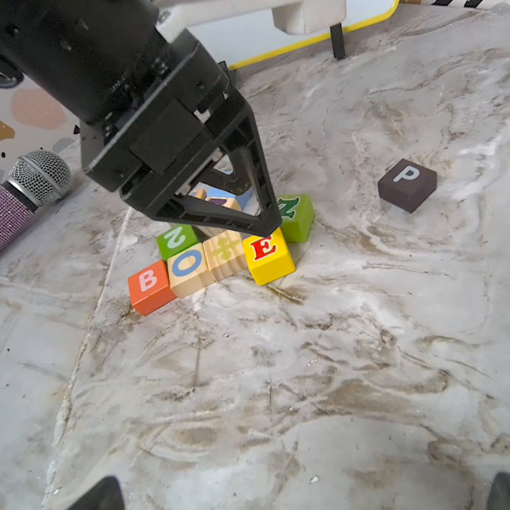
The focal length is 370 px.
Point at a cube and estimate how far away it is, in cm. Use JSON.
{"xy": [268, 257], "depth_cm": 24.6}
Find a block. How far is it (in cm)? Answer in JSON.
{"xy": [407, 184], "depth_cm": 25.6}
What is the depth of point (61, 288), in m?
0.319
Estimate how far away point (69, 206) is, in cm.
39.6
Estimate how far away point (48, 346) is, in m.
0.282
